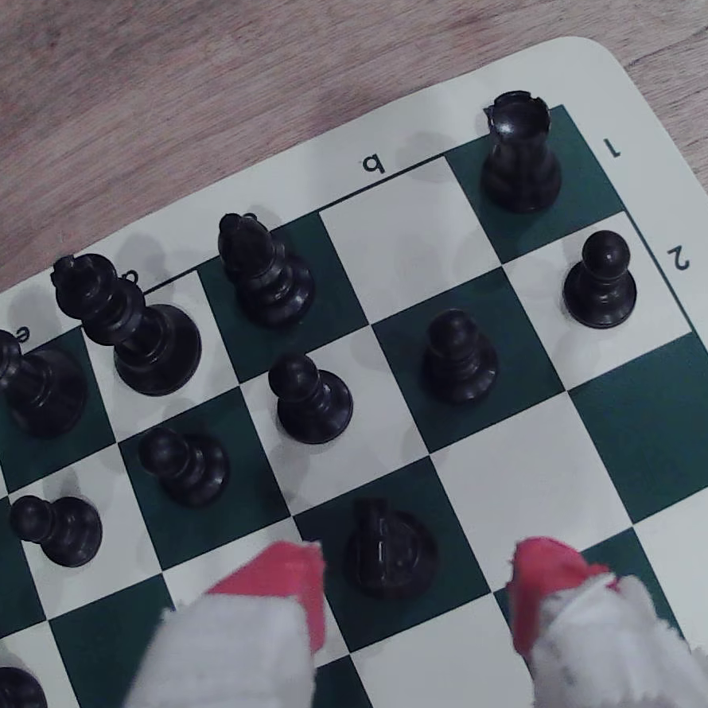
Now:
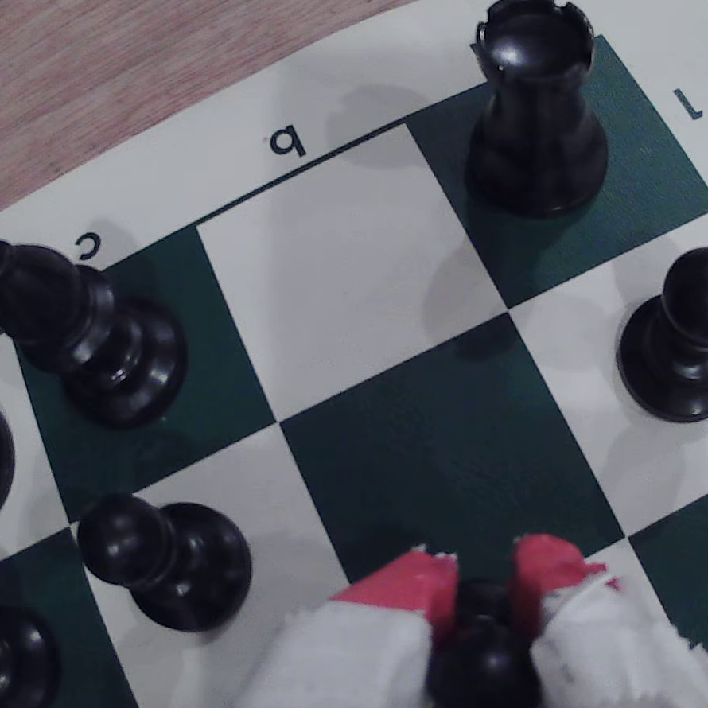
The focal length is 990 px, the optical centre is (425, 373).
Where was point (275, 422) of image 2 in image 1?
[368, 324]
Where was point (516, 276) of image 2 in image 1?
[507, 246]
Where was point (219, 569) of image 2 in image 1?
[336, 403]
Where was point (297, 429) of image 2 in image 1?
[381, 328]
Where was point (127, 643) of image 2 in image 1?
[273, 456]
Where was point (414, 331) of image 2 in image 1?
[449, 276]
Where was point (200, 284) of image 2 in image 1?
[322, 246]
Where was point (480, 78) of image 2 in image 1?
[489, 131]
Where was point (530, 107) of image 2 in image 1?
[516, 153]
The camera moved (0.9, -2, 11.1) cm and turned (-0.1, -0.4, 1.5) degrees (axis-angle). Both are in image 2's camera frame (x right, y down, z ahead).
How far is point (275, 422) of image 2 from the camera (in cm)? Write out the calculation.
Match in image 1: (368, 324)
Lens distortion: small
Corrected for the turn = (368, 324) rotated by (0.1, 0.4, -1.5) degrees = (374, 324)
Parallax in x = 374 - 275 = 99 px
Pixels from centre = 374 - 425 = -51 px
Depth = (focal length · move right - pixels from centre · move ahead) / parallax = (990 · 0.9 - (-51) · 11.1) / 99 = (891 - (-566.1)) / 99 = 1457.1 / 99 = 14.7 cm
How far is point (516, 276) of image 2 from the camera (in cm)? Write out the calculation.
Match in image 1: (507, 246)
Lens distortion: small
Corrected for the turn = (507, 246) rotated by (0.1, 0.4, -1.5) degrees = (511, 242)
Parallax in y = 242 - 276 = -34 px
Pixels from centre = 242 - 373 = -131 px
Depth = (focal length · move down - pixels from centre · move ahead) / parallax = (990 · (-2) - (-131) · 11.1) / (-34) = (-1980 - (-1454.1)) / (-34) = -525.9 / (-34) = 15.5 cm
